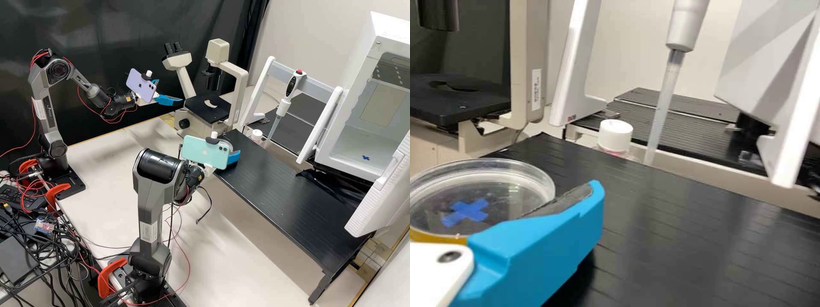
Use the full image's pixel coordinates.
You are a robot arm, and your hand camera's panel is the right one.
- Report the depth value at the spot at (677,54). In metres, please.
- 0.332 metres
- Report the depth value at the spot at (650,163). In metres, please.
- 0.359 metres
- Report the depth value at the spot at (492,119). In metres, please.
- 0.376 metres
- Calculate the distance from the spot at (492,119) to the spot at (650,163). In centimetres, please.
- 21.1 centimetres
